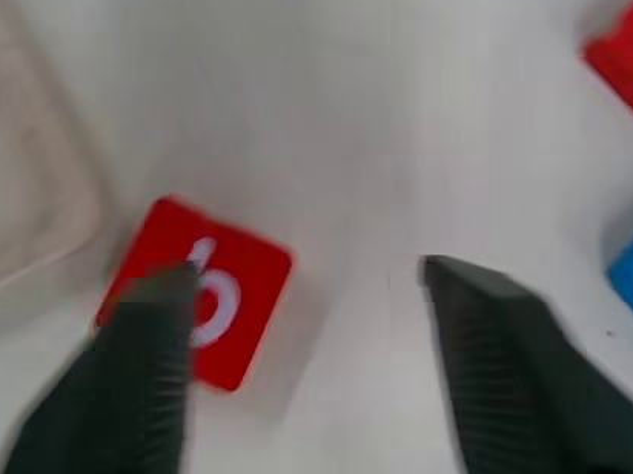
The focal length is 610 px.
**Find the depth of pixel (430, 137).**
Approximately 15.5 centimeters

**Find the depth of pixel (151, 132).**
Approximately 14.6 centimeters

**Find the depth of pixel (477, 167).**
Approximately 15.5 centimeters

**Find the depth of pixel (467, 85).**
Approximately 15.9 centimeters

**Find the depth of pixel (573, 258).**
Approximately 15.3 centimeters

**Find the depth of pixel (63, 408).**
Approximately 7.1 centimeters

